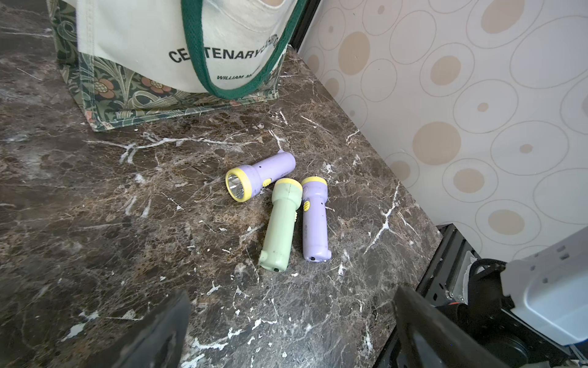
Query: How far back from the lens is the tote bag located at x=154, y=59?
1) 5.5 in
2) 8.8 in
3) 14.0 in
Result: 2
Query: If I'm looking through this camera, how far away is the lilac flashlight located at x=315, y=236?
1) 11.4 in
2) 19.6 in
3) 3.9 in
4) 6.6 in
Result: 1
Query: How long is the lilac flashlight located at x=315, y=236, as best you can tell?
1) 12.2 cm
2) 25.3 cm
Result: 1
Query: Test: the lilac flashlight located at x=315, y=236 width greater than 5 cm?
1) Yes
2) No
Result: 2
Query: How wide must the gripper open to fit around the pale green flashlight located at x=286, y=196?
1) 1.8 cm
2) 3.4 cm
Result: 2
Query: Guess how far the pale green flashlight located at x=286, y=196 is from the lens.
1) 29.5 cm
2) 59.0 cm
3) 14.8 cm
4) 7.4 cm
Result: 1
